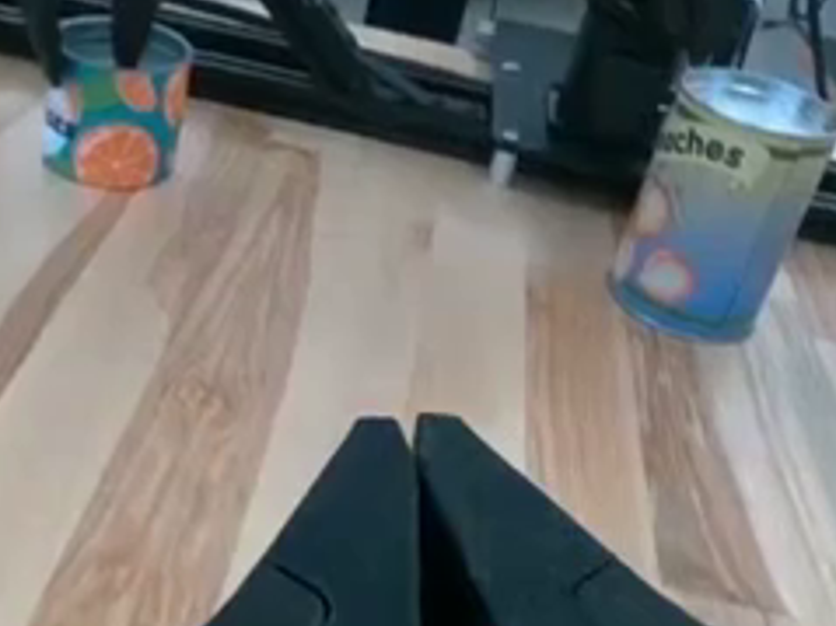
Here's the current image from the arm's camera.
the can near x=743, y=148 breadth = 2.5 in
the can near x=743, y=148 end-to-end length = 4.5 in
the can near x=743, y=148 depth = 17.7 in
